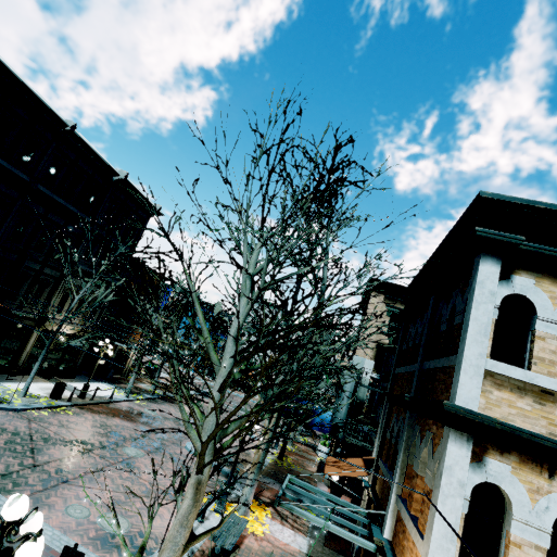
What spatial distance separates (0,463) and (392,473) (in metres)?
12.5

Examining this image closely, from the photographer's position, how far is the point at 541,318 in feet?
18.5

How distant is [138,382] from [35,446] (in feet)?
62.2

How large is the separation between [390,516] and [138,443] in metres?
14.4

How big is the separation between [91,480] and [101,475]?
67cm

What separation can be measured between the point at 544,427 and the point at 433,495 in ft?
6.08

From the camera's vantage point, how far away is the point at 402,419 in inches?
392

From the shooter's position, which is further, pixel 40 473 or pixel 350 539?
pixel 40 473

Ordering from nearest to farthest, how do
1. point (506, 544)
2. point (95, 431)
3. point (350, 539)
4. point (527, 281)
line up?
point (506, 544) < point (527, 281) < point (350, 539) < point (95, 431)

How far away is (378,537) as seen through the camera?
752 centimetres

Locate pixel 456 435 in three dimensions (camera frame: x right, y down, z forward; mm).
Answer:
(2531, 2225, 5288)

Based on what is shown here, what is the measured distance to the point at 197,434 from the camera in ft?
17.3

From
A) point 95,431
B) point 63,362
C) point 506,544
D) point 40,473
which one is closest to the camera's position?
point 506,544

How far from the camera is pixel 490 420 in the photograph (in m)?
5.09

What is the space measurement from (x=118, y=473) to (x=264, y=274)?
43.1ft

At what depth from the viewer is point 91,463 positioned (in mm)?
14119

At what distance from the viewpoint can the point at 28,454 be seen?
1290cm

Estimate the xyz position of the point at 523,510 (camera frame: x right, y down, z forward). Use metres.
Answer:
(3.28, 3.09, 5.08)

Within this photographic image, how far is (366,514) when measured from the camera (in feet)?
34.7

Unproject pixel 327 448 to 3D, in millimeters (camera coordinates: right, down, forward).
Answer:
(3864, 13709, 29634)

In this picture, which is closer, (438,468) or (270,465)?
(438,468)

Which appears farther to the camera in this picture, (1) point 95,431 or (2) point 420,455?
(1) point 95,431

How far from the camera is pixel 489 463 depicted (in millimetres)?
5255
